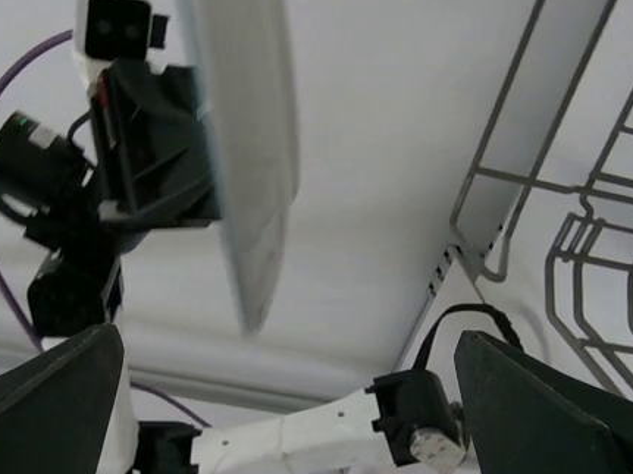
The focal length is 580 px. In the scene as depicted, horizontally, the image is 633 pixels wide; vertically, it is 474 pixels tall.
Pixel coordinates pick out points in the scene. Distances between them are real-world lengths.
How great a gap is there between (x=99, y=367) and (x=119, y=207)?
21.3 centimetres

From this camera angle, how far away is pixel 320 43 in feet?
2.417

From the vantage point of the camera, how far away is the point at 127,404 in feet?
1.734

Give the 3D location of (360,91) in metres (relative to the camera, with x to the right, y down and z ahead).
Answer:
(0.057, -0.191, 0.772)

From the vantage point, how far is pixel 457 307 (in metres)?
0.776

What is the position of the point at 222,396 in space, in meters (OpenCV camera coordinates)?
(-0.164, 0.280, 0.994)

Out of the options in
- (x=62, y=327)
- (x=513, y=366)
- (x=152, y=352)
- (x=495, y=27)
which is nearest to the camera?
(x=513, y=366)

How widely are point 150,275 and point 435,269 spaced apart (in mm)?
445

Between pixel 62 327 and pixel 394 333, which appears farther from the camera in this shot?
pixel 394 333

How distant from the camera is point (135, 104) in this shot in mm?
337

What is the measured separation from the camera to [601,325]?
536 millimetres

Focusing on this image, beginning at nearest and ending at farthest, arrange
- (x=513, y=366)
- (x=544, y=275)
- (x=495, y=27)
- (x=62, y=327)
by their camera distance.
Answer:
(x=513, y=366)
(x=62, y=327)
(x=544, y=275)
(x=495, y=27)

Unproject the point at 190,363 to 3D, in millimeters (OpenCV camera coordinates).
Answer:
(-217, 217, 977)

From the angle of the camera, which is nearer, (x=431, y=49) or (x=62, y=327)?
(x=62, y=327)

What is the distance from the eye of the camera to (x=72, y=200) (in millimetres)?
397

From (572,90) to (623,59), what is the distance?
7.3 cm

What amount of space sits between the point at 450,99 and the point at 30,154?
0.564 m

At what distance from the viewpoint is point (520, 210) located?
71.3 cm

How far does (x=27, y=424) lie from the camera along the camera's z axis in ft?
0.312

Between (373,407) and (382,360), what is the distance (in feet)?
1.488

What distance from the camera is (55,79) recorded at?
0.694 m

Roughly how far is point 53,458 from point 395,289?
84.9 cm
